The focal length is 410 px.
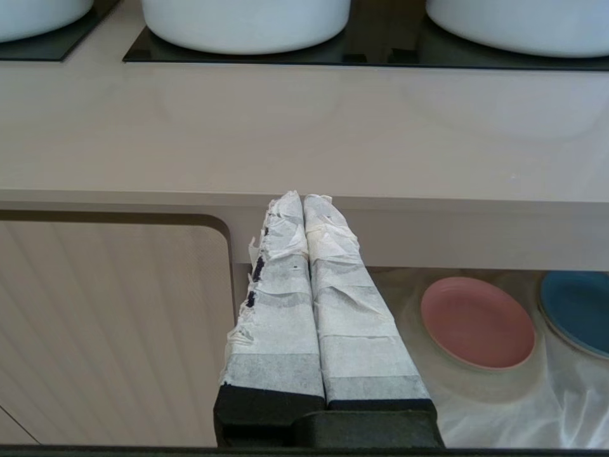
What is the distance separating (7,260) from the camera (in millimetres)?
397

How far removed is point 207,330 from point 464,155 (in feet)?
1.120

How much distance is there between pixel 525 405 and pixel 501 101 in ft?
1.583

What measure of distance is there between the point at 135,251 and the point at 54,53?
349mm

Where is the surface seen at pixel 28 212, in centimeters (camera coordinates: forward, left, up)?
(36.4, 25.8, 1.5)

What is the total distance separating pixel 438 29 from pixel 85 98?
0.535 m

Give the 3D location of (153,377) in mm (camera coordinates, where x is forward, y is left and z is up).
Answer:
(571, 216, -213)

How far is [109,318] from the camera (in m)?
0.470

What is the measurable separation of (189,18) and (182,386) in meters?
0.510

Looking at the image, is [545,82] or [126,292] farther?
[545,82]

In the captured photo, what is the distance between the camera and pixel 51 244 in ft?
1.255

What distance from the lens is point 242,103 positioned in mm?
471

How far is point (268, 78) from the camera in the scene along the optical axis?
1.712ft

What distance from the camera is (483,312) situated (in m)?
0.801

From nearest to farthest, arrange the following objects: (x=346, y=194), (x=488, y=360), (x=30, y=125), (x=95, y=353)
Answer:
(x=346, y=194) → (x=30, y=125) → (x=95, y=353) → (x=488, y=360)

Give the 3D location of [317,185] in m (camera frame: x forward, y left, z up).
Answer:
(0.365, -0.010, 0.038)

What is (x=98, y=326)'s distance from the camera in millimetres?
480

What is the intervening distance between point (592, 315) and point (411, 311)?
0.328 meters

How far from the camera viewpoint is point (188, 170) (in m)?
0.370

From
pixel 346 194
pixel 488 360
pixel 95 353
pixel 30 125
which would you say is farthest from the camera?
pixel 488 360

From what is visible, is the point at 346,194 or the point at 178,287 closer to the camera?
the point at 346,194

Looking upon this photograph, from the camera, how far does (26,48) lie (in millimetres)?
549

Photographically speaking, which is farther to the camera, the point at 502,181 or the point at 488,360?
the point at 488,360
